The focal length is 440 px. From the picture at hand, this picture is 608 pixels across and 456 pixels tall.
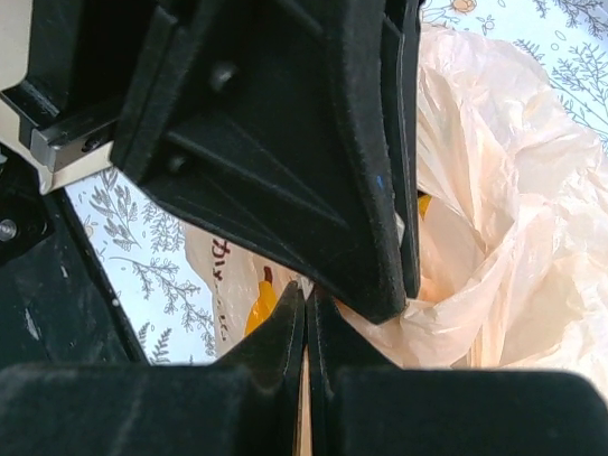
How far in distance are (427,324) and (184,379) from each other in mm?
106

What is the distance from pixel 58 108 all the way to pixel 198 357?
28.7 centimetres

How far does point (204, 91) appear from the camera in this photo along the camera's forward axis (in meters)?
0.09

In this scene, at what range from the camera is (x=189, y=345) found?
1.145 feet

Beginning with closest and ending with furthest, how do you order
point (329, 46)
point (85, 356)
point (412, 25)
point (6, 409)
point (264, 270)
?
point (6, 409)
point (329, 46)
point (412, 25)
point (264, 270)
point (85, 356)

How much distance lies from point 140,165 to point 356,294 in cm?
6.6

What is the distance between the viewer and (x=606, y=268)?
0.657ft

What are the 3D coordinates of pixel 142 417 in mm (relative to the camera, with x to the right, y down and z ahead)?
(-12, 14, 32)

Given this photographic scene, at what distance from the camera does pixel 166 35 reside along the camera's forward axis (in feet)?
0.26

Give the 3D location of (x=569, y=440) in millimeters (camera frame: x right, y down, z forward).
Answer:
(19, 15, 30)

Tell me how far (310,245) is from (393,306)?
0.03 meters

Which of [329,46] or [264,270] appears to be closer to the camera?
[329,46]

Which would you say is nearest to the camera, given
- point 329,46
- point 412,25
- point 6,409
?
point 6,409

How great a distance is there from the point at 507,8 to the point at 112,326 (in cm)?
42.5

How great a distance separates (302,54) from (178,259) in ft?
1.01

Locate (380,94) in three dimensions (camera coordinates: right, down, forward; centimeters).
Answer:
(1.5, -2.6, 8.6)

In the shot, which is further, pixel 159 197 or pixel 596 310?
pixel 596 310

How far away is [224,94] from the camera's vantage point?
9.8 centimetres

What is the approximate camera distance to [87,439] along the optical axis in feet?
0.10

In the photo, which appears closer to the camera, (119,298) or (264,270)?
(264,270)

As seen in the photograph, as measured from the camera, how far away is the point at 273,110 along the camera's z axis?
9.6 centimetres

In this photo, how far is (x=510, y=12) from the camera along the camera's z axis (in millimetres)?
366

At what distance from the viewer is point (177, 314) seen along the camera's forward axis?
357 millimetres
